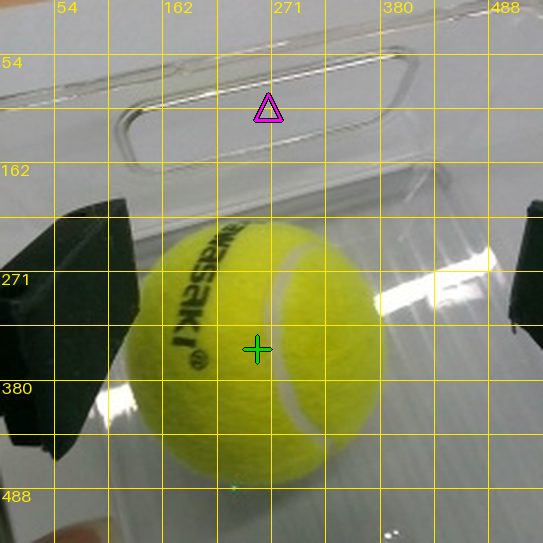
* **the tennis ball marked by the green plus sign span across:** 62 millimeters.
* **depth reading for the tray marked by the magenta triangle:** 206 millimeters.
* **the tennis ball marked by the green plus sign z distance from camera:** 108 millimeters.
